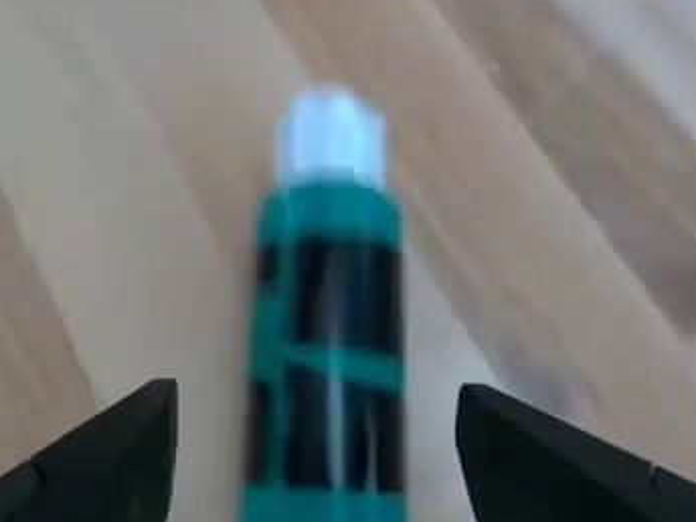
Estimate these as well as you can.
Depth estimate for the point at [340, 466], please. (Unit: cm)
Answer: ~11.8 cm
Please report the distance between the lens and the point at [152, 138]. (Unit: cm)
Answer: ~17.7 cm
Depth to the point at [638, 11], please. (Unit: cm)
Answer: ~19.8 cm
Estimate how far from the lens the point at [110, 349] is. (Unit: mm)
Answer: ~155 mm
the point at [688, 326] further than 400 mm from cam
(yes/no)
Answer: no
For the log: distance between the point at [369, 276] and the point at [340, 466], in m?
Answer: ~0.038 m
